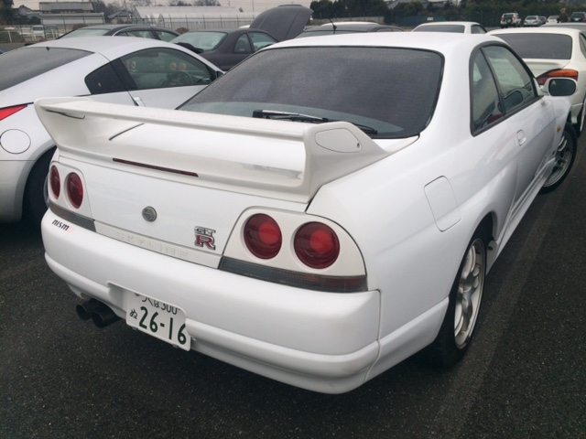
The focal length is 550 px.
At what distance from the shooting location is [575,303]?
120 inches

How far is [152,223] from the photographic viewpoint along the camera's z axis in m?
2.02

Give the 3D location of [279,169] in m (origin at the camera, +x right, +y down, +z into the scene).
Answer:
(-0.04, -0.16, 1.80)

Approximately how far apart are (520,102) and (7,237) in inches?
148

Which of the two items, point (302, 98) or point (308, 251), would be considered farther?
point (302, 98)

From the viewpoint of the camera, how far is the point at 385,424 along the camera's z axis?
7.08 feet

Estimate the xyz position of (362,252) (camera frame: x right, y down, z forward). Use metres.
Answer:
(0.22, 0.10, 1.70)

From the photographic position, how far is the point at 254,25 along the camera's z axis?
35.3 feet

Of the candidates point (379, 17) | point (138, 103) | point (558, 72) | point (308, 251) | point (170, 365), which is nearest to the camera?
point (308, 251)

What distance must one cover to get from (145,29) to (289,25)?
2.49 metres

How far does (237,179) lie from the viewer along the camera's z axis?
1.84 metres

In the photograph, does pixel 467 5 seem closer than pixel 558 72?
No

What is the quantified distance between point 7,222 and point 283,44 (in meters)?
2.41

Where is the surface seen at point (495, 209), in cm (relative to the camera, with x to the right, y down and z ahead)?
(97, -5, 261)

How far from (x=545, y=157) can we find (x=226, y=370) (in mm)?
2788

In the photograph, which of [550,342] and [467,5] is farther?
[467,5]

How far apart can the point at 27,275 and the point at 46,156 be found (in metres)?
0.86

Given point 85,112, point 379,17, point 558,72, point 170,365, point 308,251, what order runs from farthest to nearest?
point 379,17, point 558,72, point 170,365, point 85,112, point 308,251

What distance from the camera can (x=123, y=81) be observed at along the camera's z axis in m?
4.46

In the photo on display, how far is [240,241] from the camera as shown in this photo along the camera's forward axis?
1.83 metres

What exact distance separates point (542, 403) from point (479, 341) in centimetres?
50

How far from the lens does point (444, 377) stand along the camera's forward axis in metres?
2.43

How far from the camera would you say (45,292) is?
3268 mm
